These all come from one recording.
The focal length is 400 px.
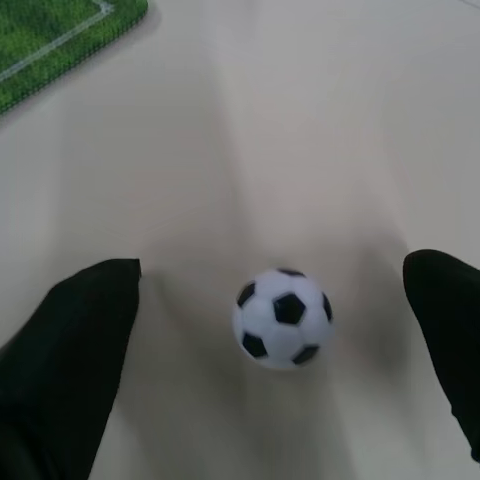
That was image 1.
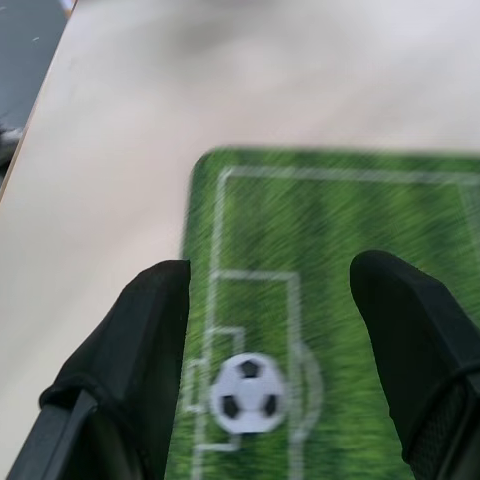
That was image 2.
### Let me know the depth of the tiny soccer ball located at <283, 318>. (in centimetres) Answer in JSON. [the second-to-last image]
{"estimate_cm": 8.9}

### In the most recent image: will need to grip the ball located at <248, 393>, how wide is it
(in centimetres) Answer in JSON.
{"estimate_cm": 2.5}

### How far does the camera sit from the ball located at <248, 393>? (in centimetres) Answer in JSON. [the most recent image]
{"estimate_cm": 13.0}

